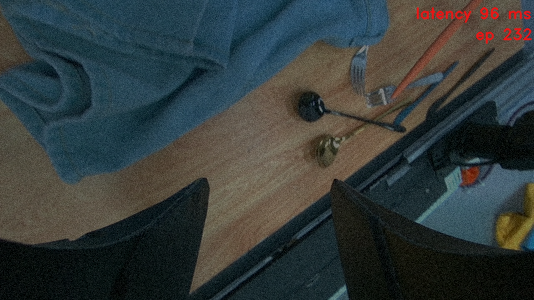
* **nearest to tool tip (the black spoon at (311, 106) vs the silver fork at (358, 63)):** The black spoon
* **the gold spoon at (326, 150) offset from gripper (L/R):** Right 7.1 centimeters
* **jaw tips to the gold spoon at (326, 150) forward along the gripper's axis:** 14.7 centimeters
